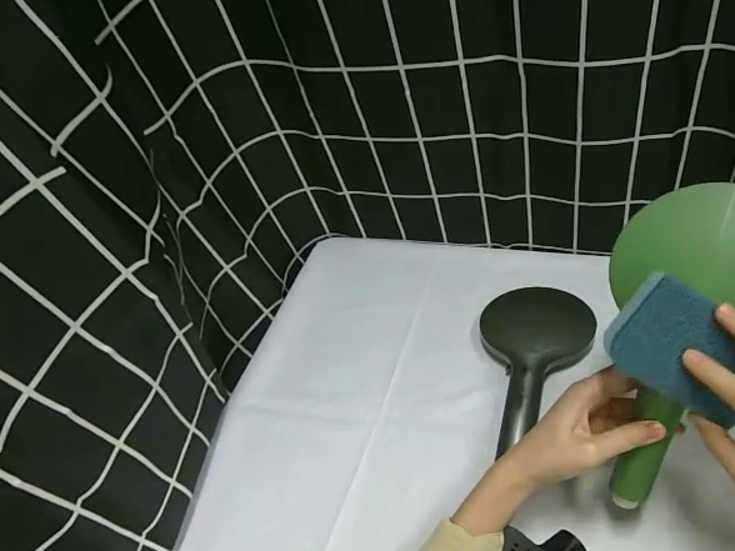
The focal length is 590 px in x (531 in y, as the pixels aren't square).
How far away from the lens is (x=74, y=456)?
1.358ft

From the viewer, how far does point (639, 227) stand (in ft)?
1.26

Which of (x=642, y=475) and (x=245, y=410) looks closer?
(x=642, y=475)

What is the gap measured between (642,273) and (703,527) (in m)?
0.25

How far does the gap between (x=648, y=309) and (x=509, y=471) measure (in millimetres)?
154

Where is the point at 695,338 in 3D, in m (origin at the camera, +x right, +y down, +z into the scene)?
(0.197, 0.041, 0.331)

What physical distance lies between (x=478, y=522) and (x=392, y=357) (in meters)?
0.26

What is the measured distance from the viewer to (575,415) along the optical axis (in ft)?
1.27

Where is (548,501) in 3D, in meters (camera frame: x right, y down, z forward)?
(0.152, 0.213, 0.472)

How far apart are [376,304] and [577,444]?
335 mm

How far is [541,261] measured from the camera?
679mm

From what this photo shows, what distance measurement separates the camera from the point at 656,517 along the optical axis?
1.448 feet

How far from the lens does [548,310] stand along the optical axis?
621 mm

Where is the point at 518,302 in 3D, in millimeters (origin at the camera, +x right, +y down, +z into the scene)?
(166, 32, 639)

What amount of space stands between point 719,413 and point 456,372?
0.955ft

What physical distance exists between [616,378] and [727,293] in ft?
0.33

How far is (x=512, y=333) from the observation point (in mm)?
587

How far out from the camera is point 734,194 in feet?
1.20

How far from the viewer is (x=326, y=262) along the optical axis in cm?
73.2
